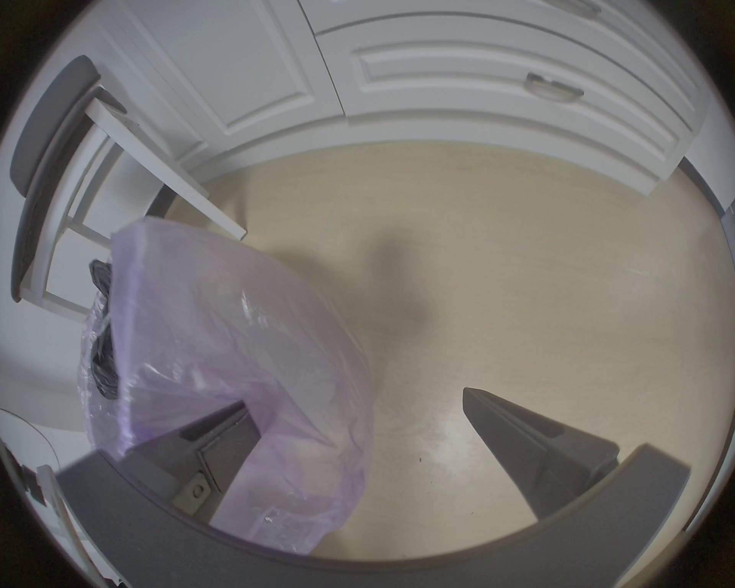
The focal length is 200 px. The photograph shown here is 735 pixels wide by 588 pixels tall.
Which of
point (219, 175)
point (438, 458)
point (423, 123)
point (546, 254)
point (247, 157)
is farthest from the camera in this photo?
point (219, 175)

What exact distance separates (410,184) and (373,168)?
0.315 feet

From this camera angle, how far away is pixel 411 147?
0.37 meters

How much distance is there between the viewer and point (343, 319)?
286 millimetres

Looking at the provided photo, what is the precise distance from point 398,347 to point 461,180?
0.31 meters

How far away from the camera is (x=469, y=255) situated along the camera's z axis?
26.8cm

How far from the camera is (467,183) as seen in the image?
0.31m

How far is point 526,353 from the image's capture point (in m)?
0.21

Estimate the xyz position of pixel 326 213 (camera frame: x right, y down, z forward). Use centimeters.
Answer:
(-7.7, -15.4, 36.0)

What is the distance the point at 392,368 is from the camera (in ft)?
0.81

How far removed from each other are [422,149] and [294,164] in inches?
12.78

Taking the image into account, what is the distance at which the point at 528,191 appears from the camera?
27.4 centimetres

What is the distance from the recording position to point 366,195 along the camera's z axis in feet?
1.15

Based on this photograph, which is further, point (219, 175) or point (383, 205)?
point (219, 175)

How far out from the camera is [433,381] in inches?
9.05

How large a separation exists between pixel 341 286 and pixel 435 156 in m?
0.33

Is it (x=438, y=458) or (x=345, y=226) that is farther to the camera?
(x=345, y=226)

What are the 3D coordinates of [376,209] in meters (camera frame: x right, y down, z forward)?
(0.016, -0.149, 0.334)

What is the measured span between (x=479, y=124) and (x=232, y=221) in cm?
55.0

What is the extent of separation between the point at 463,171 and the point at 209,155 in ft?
2.47

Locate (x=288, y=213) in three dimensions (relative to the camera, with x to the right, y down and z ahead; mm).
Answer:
(-167, -172, 390)

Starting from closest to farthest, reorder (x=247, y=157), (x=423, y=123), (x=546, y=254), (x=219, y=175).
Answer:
(x=546, y=254) → (x=423, y=123) → (x=247, y=157) → (x=219, y=175)

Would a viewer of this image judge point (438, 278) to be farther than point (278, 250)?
No
